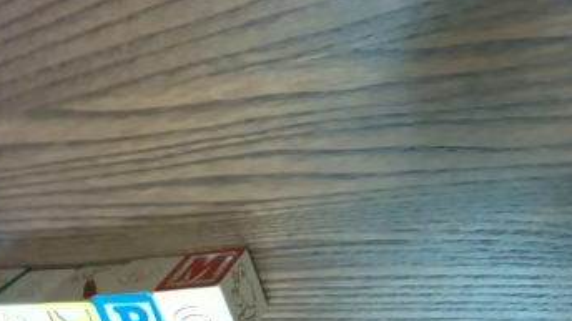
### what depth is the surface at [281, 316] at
23.8cm

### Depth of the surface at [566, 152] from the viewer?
17.3cm

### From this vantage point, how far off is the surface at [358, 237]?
21.1cm

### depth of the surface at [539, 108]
17.1cm

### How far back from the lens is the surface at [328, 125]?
19.8cm

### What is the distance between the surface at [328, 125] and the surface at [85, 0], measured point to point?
10.1cm

